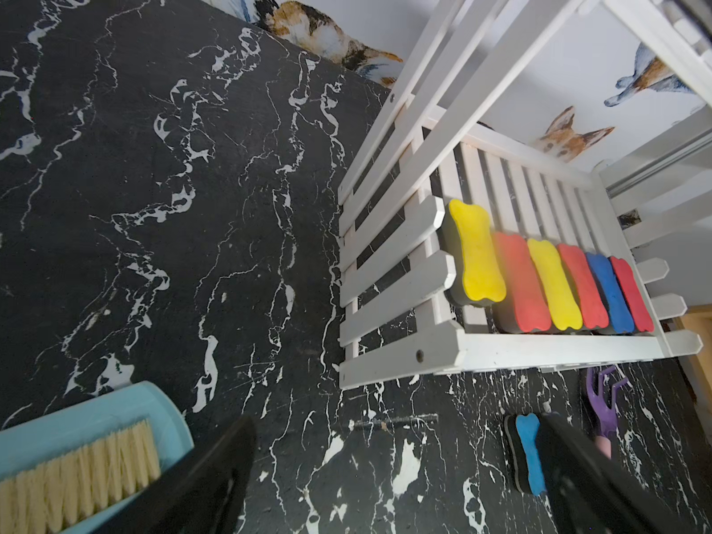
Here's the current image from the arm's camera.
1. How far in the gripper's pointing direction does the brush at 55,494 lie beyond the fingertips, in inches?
1.3 in.
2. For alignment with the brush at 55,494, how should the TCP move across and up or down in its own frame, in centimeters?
Left 19.5 cm, then down 10.0 cm.
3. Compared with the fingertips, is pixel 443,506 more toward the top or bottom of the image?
Bottom.
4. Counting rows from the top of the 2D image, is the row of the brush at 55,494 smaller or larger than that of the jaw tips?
Larger.
